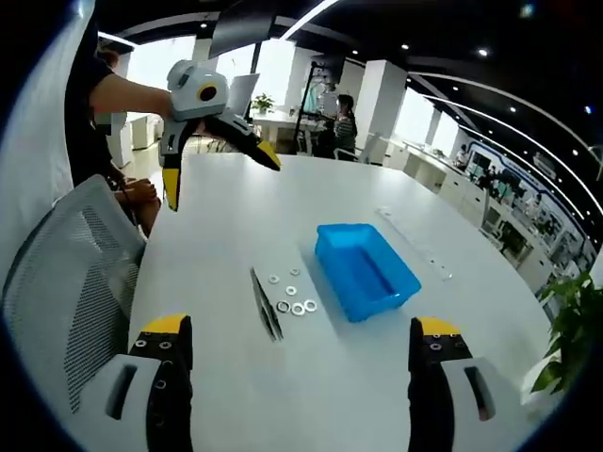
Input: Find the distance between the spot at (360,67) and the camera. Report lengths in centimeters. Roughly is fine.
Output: Roughly 337 cm.
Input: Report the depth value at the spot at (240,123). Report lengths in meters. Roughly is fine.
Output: Roughly 0.25 m from the viewpoint.
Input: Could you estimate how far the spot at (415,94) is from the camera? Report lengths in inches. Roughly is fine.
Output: 143 in or so.
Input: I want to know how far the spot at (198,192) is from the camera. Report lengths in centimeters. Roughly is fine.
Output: Roughly 45 cm from the viewpoint.
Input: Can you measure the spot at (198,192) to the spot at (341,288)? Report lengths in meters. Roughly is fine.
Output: Roughly 0.41 m in a straight line.
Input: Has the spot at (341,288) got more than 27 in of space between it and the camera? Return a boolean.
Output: false
